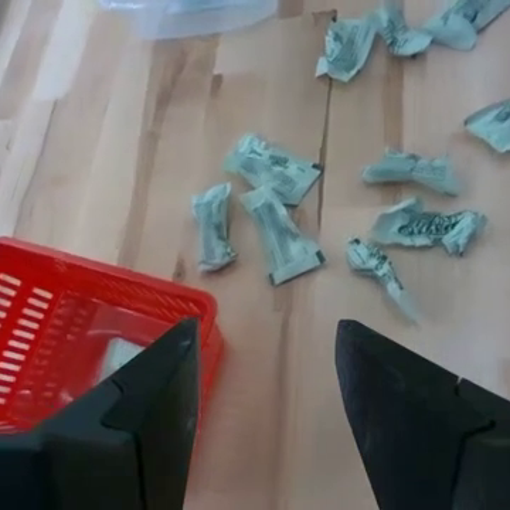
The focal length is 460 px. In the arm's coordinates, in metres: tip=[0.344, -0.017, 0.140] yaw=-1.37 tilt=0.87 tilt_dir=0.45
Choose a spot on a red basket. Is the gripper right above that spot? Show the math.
Red basket: at (51, 303)
Spot straight below the gripper: (329, 420)
Offset right in the image ≈ -0.169 m
Offset up in the image ≈ 0.079 m
Image right, in the arm's axes = (cos(yaw), sin(yaw)) = (cos(-1.37), sin(-1.37)) = (0.199, -0.980)
Image up, in the arm's axes = (-sin(yaw), cos(yaw)) = (0.980, 0.199)
Move = offset right · image right + offset up · image up = -0.169 · (0.199, -0.980) + 0.079 · (0.980, 0.199) = (0.044, 0.181) m
New position = tip + move = (0.344, -0.017) + (0.044, 0.181) = (0.388, 0.164) m
Length of the move = √(0.044² + 0.181²) = 0.186 m
Lined up (within 0.02 m)? 0.186 ≥ 0.02, so no
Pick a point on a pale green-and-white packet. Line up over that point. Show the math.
Pale green-and-white packet: at (502, 122)
Spot straight below the gripper: (329, 420)
Offset right in the image ≈ 0.109 m
Offset up in the image ≈ 0.142 m
Image right, in the arm's axes = (cos(yaw), sin(yaw)) = (cos(-1.37), sin(-1.37)) = (0.199, -0.980)
Image up, in the arm's axes = (-sin(yaw), cos(yaw)) = (0.980, 0.199)
Move = offset right · image right + offset up · image up = 0.109 · (0.199, -0.980) + 0.142 · (0.980, 0.199) = (0.161, -0.079) m
New position = tip + move = (0.344, -0.017) + (0.161, -0.079) = (0.505, -0.096) m
Length of the move = √(0.161² + (-0.079)²) = 0.179 m
Lined up already (within 0.02 m)? 0.179 ≥ 0.02, so no
